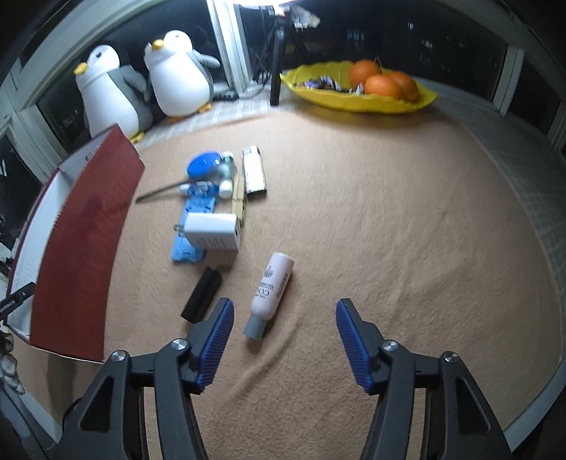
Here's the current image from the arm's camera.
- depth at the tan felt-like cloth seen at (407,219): 20.5 centimetres.
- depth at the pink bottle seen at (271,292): 16.6 centimetres.
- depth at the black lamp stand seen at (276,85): 31.8 centimetres.
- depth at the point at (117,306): 18.9 centimetres.
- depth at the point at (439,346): 14.2 centimetres.
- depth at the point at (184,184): 25.3 centimetres.
